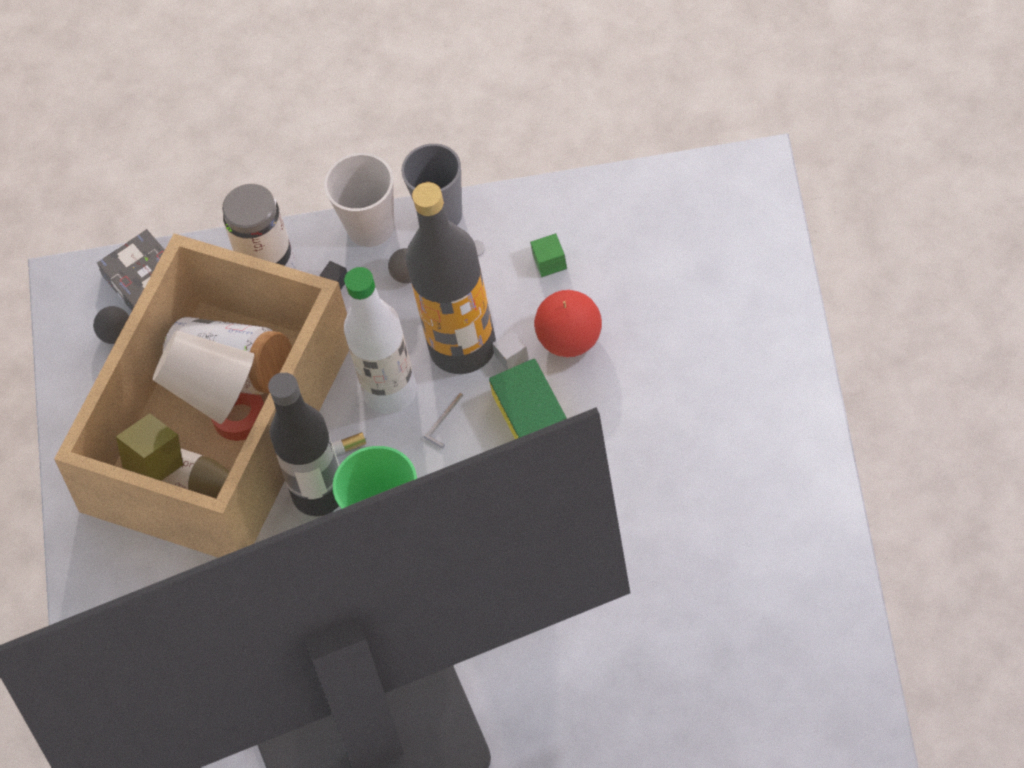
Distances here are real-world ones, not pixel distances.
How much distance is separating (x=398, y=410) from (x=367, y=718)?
438 millimetres

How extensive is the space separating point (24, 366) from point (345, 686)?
1712 mm

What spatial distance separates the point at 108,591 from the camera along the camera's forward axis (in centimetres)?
354.0

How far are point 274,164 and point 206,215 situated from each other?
0.13m

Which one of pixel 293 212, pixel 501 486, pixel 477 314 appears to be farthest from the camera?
pixel 293 212

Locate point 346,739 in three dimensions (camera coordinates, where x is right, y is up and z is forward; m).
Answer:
(-0.167, -0.358, 3.320)

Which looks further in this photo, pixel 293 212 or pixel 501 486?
pixel 293 212

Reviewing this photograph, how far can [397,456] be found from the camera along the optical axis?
3469 millimetres

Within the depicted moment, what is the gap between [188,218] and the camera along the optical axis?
4.92 meters

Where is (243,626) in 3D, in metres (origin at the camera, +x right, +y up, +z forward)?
(-0.254, -0.229, 3.109)

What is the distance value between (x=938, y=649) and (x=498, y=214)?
106.5 centimetres

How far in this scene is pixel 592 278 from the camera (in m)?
3.67

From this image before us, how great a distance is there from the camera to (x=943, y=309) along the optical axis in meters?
4.70

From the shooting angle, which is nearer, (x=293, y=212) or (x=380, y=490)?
(x=380, y=490)

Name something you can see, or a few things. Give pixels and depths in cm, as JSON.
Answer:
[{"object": "bottle", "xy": [302, 448], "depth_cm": 343.6}, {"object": "hex key", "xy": [440, 421], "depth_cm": 359.7}]

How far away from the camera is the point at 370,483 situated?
3514mm

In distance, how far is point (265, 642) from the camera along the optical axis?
315.0 centimetres

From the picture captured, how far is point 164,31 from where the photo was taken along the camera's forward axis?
509.9cm
